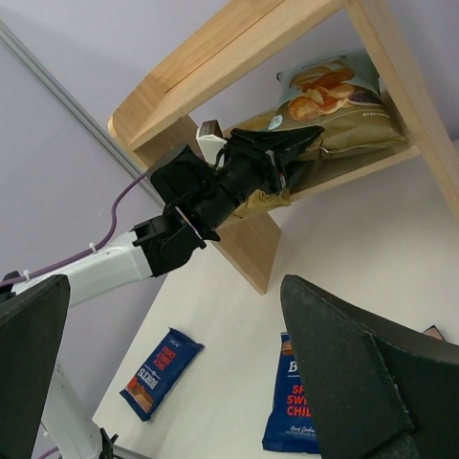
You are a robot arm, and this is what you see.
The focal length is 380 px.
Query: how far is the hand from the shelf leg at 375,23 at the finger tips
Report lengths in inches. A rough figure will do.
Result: 17 in
